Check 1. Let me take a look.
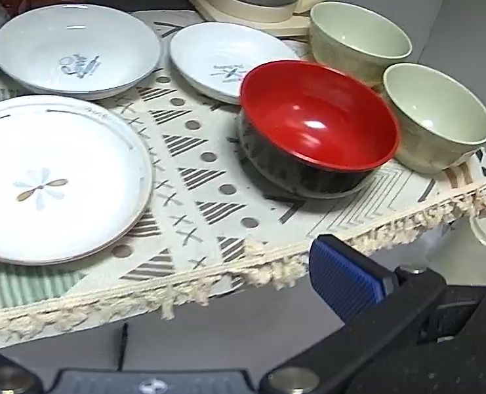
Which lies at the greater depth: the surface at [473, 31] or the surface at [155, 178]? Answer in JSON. {"estimate": "surface at [473, 31]"}
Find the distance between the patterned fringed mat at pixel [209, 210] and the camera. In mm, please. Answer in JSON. {"estimate_mm": 440}
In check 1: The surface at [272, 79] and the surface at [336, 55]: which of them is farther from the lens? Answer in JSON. {"estimate": "surface at [336, 55]"}
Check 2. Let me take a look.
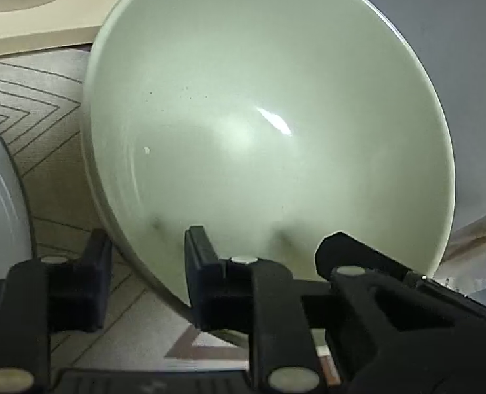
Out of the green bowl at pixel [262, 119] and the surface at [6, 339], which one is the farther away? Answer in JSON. {"estimate": "green bowl at pixel [262, 119]"}
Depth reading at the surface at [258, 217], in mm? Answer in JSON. {"estimate_mm": 201}
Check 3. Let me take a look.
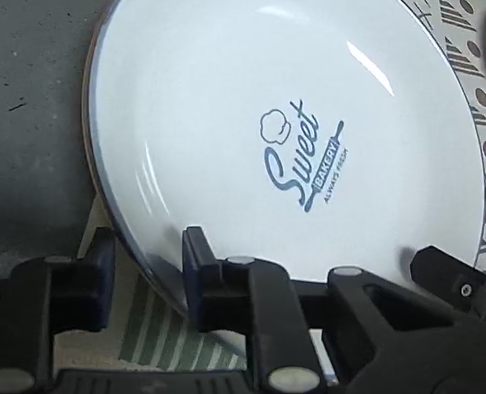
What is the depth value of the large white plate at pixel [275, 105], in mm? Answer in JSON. {"estimate_mm": 214}
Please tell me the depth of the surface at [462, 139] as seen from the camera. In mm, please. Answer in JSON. {"estimate_mm": 229}
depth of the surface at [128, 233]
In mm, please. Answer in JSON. {"estimate_mm": 153}
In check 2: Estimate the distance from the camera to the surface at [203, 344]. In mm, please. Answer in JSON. {"estimate_mm": 213}
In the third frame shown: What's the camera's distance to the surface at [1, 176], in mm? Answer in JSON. {"estimate_mm": 180}
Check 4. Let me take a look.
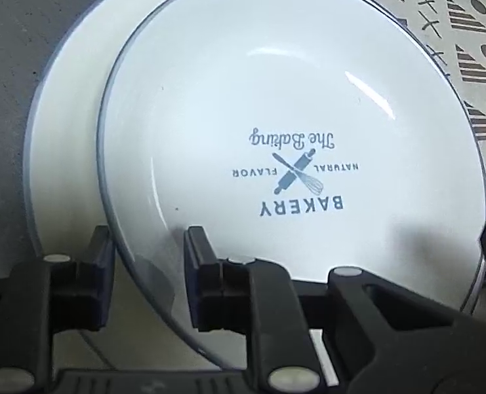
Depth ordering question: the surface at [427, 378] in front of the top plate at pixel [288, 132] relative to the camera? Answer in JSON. {"estimate": true}
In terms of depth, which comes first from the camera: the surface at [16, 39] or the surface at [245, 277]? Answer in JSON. {"estimate": "surface at [245, 277]"}
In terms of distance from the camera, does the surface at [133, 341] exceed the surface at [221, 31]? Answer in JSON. {"estimate": false}
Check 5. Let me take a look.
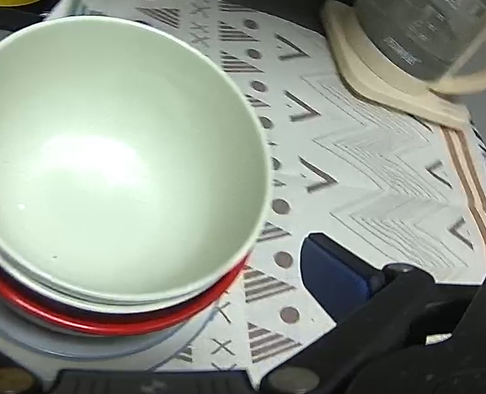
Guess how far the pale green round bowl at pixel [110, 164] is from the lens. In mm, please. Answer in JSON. {"estimate_mm": 268}
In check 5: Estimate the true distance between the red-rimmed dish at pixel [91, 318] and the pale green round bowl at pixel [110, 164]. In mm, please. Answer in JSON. {"estimate_mm": 105}
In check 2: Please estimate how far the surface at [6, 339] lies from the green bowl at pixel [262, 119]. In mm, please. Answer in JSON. {"estimate_mm": 157}
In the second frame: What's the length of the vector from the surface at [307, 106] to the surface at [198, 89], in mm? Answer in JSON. {"estimate_mm": 48}
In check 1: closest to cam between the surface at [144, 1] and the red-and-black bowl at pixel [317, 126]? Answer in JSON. {"estimate": "red-and-black bowl at pixel [317, 126]"}
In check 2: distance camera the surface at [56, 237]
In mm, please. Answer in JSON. {"estimate_mm": 195}
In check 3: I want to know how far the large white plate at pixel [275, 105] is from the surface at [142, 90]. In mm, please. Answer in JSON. {"estimate_mm": 62}
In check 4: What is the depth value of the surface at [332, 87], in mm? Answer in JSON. {"estimate_mm": 209}
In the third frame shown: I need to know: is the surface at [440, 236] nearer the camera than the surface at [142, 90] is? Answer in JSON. {"estimate": false}
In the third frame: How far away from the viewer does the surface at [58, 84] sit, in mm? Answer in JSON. {"estimate_mm": 199}
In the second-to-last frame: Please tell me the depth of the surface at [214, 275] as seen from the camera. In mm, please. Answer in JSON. {"estimate_mm": 112}
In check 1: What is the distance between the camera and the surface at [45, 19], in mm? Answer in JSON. {"estimate_mm": 545}
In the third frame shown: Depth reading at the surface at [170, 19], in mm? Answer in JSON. {"estimate_mm": 193}
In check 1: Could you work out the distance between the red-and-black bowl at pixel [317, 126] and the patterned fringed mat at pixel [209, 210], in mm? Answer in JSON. {"estimate_mm": 162}
